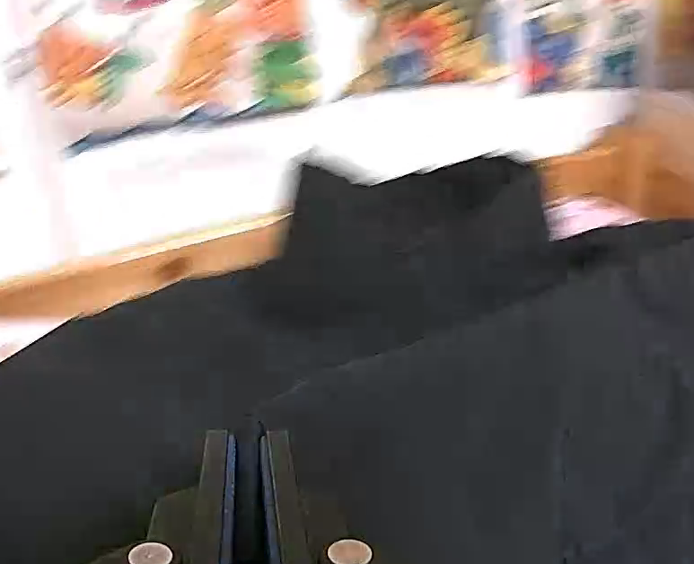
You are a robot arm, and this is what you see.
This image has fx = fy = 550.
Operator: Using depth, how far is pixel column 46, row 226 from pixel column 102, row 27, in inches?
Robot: 8.3
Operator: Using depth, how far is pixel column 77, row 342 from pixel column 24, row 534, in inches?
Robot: 3.1
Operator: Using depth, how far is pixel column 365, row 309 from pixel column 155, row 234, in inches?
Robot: 12.3
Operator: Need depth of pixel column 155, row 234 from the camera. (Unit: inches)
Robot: 22.1
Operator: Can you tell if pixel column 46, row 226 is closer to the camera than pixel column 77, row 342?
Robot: No
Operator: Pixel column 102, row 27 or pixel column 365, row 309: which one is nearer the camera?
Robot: pixel column 365, row 309
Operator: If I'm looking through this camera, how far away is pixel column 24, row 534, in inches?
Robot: 5.1
